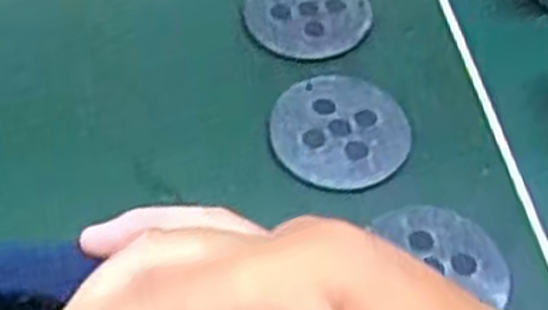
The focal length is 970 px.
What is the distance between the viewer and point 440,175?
0.423 m

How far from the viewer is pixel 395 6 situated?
1.582ft

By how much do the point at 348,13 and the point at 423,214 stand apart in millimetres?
115

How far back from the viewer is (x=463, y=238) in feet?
1.331

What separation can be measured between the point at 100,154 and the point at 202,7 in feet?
0.315

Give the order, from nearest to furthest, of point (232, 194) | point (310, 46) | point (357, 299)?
point (357, 299)
point (232, 194)
point (310, 46)

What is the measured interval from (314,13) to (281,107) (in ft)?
0.197

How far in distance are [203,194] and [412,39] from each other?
133mm

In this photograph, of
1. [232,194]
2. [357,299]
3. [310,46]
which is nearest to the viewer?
[357,299]

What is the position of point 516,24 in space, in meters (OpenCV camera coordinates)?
(0.117, -0.063, 0.469)

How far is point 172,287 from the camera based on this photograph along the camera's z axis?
0.217 metres

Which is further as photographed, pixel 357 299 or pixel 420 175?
pixel 420 175

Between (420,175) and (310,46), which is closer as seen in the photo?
(420,175)

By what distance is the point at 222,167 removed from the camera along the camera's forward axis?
0.423 m

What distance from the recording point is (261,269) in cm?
22.0

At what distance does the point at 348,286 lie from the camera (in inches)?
8.76

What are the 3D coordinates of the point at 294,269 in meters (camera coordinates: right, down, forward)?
(0.005, 0.026, 0.220)

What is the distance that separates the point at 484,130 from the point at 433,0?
83 mm

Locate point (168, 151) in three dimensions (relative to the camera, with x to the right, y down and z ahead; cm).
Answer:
(-4.7, -0.2, 43.1)

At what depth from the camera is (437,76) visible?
458mm

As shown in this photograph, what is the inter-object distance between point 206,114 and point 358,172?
0.075 meters

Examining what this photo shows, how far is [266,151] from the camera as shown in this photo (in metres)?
0.427
